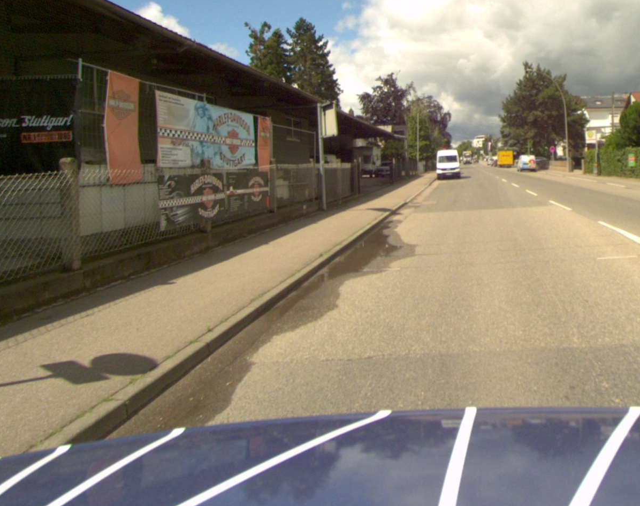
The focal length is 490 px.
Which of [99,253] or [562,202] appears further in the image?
[562,202]

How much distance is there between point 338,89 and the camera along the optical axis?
229 ft

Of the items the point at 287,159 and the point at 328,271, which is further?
the point at 287,159

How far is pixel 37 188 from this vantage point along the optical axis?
27.1 ft

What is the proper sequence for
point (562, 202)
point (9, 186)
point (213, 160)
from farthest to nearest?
point (562, 202), point (213, 160), point (9, 186)

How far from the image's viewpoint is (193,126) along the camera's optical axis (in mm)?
10976

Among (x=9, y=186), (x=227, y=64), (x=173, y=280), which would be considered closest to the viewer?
(x=173, y=280)

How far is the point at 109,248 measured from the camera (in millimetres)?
9005

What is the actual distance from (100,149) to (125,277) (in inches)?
95.0

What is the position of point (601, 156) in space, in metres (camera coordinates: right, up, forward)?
(20.00, 6.52, 30.67)

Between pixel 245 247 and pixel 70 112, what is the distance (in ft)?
12.0

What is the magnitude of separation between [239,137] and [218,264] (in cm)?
499

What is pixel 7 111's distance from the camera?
8184 millimetres

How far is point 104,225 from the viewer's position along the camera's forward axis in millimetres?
8880

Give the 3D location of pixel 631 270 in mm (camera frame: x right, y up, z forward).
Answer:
(4326, -357, 6086)

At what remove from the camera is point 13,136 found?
8.21m

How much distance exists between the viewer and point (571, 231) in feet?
31.7

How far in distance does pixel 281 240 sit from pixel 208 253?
1856mm

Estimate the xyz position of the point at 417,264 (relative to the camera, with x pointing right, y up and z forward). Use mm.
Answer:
(1618, -224, 8086)

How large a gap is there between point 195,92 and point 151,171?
10.3 m

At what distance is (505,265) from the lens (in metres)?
7.26

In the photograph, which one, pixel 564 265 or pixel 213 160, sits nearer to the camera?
pixel 564 265

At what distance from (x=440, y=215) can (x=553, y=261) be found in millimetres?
7793
